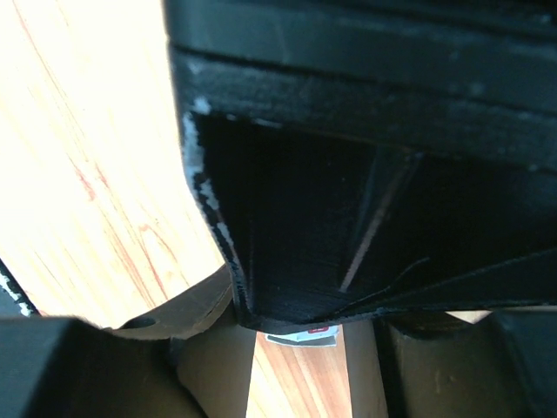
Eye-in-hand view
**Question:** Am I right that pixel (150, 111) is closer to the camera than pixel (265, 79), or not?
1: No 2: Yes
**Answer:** 1: No

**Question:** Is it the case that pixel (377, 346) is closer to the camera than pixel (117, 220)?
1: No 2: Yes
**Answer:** 2: Yes

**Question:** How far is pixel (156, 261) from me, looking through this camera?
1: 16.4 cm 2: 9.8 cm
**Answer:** 1: 16.4 cm

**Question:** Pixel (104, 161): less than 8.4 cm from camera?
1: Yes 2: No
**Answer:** 2: No

